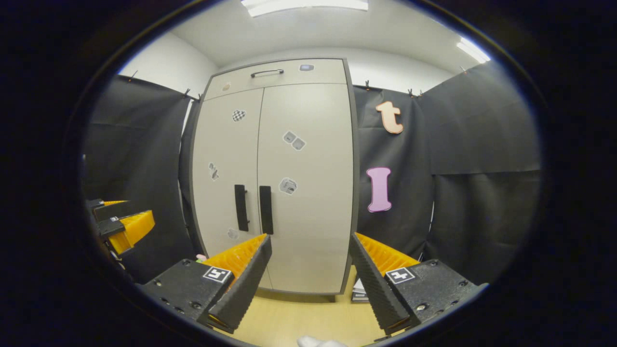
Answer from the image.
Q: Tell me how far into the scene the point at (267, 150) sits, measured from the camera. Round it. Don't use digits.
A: forty centimetres
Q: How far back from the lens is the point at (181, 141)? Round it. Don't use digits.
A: eighty centimetres
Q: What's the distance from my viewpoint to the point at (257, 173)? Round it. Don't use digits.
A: forty centimetres
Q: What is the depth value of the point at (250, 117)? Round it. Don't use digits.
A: forty centimetres
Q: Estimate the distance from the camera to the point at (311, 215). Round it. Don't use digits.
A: thirty-nine centimetres
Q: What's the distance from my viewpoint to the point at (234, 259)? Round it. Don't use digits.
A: nine centimetres
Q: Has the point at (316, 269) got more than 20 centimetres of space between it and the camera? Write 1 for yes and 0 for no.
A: 1
